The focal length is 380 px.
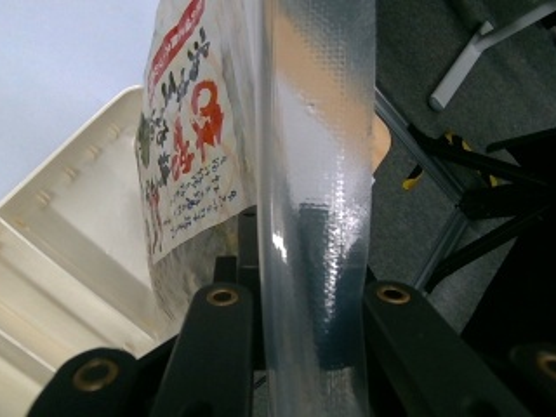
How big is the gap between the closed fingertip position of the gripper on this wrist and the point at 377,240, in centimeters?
124.8

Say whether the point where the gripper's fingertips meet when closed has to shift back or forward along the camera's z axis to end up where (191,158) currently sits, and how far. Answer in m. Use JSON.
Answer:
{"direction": "forward", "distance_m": 0.031}

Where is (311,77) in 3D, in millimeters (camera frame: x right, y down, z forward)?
(6, -24, 70)

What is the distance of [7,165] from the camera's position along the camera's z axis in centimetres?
27.3

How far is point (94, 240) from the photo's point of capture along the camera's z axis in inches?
11.46

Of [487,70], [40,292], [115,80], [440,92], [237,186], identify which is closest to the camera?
[237,186]

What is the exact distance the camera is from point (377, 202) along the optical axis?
52.26 inches

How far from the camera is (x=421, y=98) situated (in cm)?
145.5

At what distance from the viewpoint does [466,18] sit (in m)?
1.622

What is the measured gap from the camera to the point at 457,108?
1.540 metres

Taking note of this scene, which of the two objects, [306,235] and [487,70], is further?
[487,70]

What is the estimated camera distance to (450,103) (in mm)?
1523

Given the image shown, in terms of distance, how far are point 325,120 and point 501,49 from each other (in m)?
2.011

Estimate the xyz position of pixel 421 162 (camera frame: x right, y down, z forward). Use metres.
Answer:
(0.516, -0.167, 1.405)

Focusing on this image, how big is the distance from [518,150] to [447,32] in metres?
0.637

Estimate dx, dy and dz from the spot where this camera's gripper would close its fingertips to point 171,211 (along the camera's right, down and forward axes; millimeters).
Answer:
(-50, -5, 58)

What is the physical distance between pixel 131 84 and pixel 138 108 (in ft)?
0.136

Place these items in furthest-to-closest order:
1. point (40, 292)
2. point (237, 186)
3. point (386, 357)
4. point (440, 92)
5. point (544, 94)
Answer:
point (544, 94) > point (440, 92) > point (40, 292) > point (237, 186) > point (386, 357)

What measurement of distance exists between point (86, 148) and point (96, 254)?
8.3 cm

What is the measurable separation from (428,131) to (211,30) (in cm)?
147.4

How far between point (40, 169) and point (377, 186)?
1206mm

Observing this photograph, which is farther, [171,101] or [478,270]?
[478,270]

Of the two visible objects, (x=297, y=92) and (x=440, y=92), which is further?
(x=440, y=92)

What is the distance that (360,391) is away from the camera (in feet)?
0.239

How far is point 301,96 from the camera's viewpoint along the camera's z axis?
7.1 centimetres

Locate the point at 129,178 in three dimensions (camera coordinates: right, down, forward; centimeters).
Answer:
(-12.5, -2.6, 30.9)

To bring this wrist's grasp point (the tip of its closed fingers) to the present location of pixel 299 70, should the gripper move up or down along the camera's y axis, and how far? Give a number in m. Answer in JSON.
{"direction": "up", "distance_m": 0.032}
